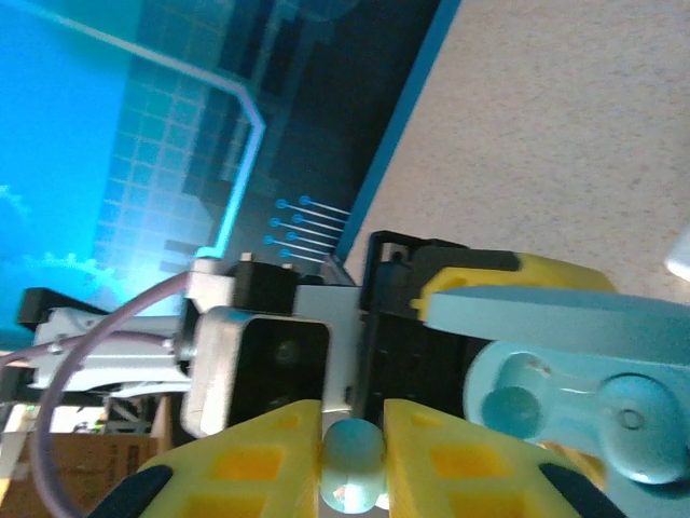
Operator: Estimate the camera's range to point (259, 242).
Robot: 30.7 inches
Operator: In this photo, does point (581, 407) lie less than 2.6 inches from the point the shot was taken from?
Robot: no
Operator: Depth estimate for point (345, 263), please.
Robot: 30.4 inches
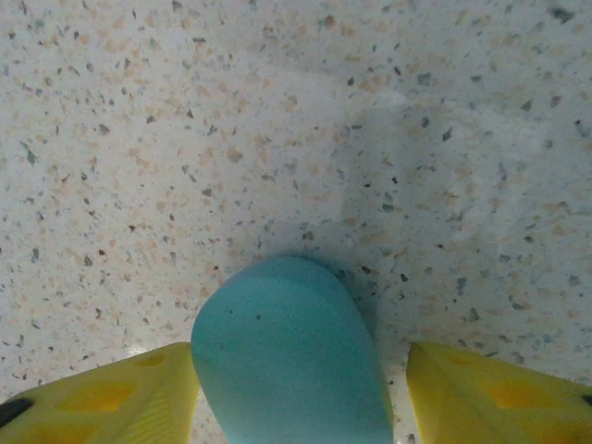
Operator: Estimate the camera's range to point (80, 196).
Robot: 4.4 inches
Operator: In this photo, does point (287, 155) lie less than 7 inches from the point the shot was taken from?
Robot: yes
Operator: Depth estimate for point (565, 282), please.
Robot: 3.4 inches
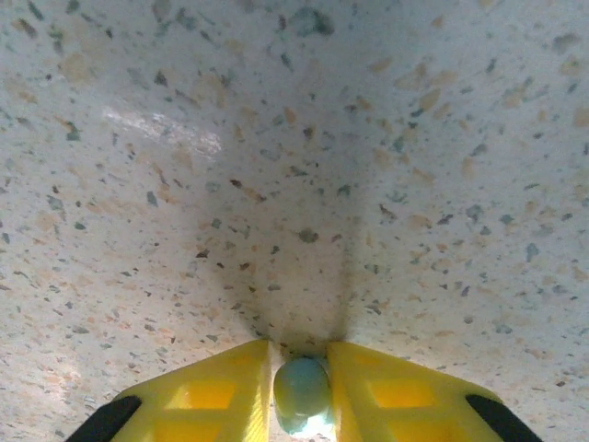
Operator: Estimate the camera's range to point (313, 291).
Robot: 3.1 inches
Operator: In this photo, does point (489, 348) lie less than 1.8 inches from the point the shot was taken from?
Robot: no
Operator: Depth estimate for point (572, 366), please.
Robot: 3.4 inches
